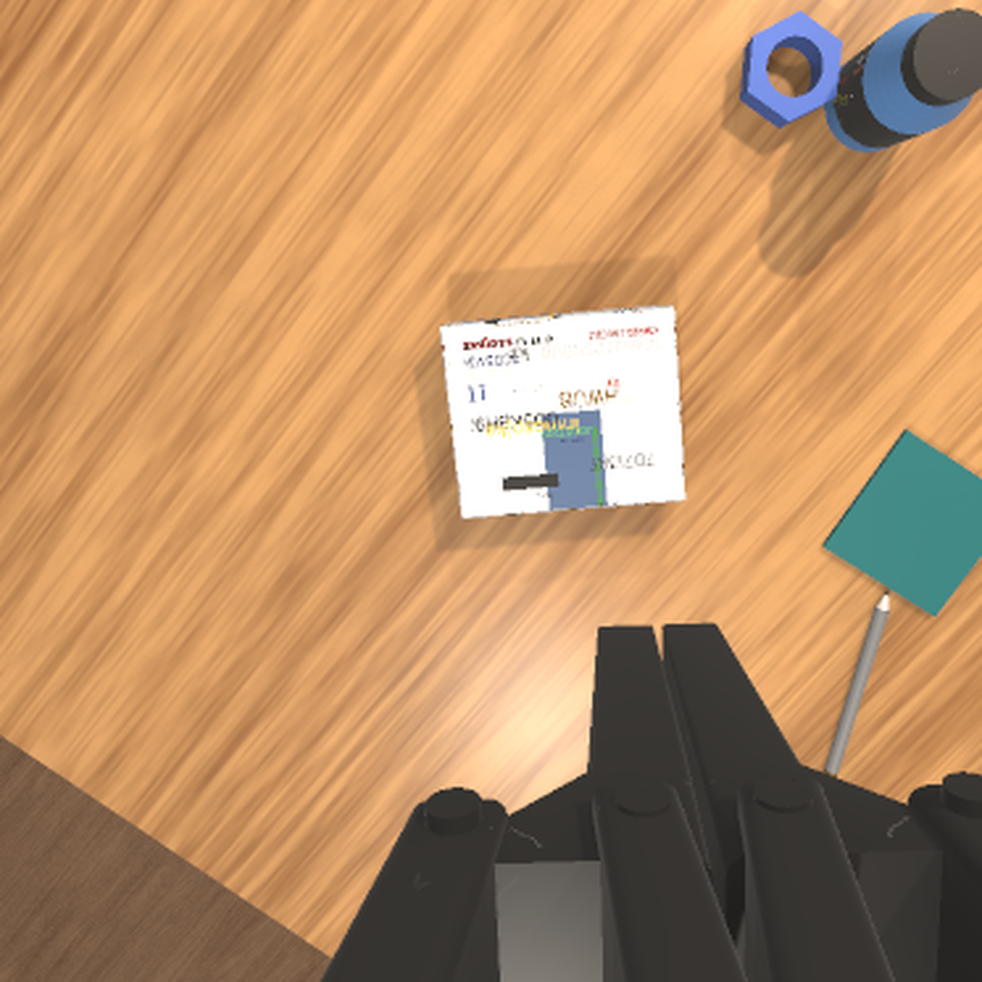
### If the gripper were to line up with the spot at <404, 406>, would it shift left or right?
Left.

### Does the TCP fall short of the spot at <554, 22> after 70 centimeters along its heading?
No.

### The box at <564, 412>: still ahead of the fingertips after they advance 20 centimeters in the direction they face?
Yes.

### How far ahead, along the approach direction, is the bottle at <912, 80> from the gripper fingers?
About 23.6 centimeters.

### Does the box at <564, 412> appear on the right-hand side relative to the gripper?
No.

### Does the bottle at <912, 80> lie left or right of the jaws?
Right.

